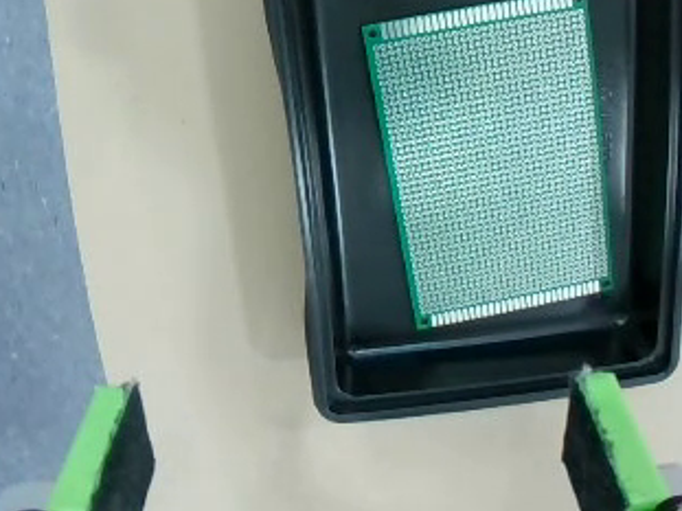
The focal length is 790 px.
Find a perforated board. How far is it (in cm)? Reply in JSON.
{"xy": [490, 159], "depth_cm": 28.2}
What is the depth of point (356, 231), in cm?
28.8
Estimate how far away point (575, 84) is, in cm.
27.5
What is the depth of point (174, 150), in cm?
27.9
